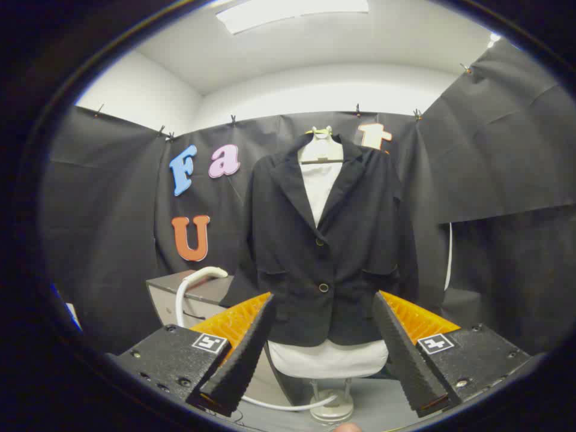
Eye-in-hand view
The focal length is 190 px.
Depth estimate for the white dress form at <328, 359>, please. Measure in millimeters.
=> approx. 377 mm
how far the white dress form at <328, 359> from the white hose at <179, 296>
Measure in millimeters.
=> approx. 514 mm
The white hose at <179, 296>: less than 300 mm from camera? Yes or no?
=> no
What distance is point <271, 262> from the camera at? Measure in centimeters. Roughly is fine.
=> approx. 47 cm
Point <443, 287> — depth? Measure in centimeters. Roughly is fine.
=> approx. 68 cm
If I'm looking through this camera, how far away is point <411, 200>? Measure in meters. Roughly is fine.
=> approx. 0.90 m
